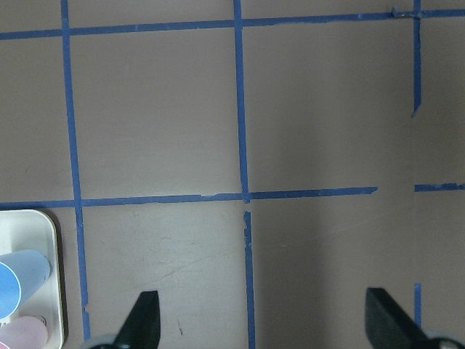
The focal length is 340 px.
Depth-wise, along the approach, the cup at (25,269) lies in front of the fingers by 25.5 centimetres.
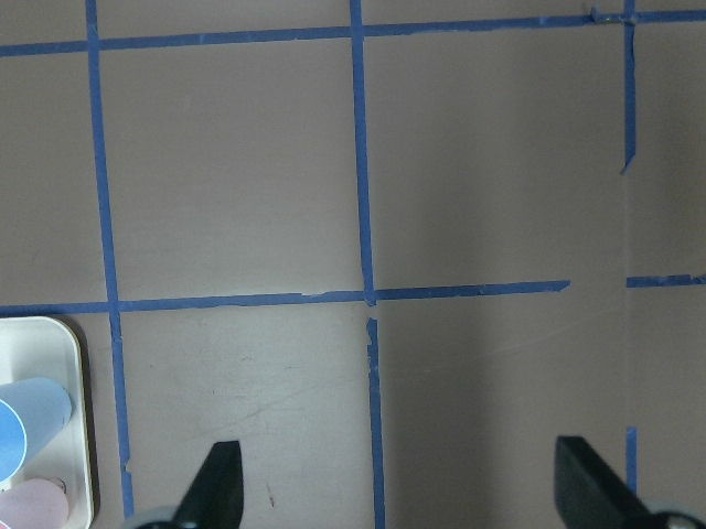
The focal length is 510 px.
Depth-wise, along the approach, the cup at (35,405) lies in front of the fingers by 25.7 centimetres.
